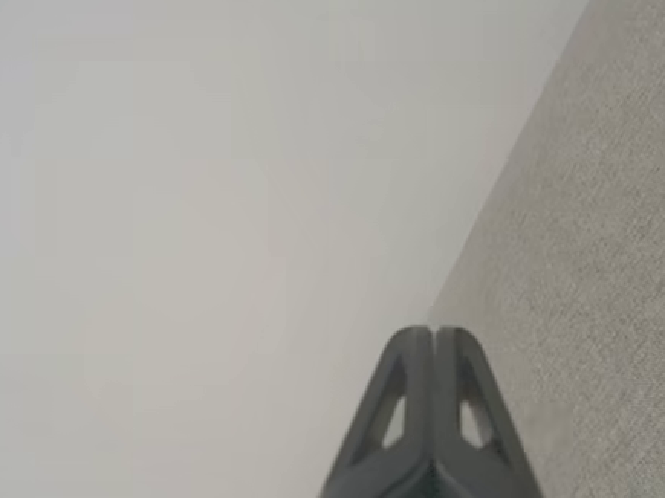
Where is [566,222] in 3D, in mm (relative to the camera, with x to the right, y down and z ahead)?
(98, -11, 306)

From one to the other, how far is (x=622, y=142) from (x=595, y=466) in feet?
0.40

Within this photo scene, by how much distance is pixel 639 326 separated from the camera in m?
0.23

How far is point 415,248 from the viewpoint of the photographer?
0.63m

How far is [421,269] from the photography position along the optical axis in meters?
0.65

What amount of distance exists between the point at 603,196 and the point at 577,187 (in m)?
0.03

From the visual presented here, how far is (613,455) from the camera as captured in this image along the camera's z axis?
231 mm

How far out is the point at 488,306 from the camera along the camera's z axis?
365 millimetres

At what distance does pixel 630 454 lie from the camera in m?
0.22

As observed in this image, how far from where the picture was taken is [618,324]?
0.25 metres

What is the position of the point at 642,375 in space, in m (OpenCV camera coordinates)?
(0.096, 0.039, 0.227)

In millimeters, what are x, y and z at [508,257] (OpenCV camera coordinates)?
(86, 4, 361)

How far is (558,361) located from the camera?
28.1 centimetres

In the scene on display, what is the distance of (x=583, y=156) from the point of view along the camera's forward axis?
31.0cm
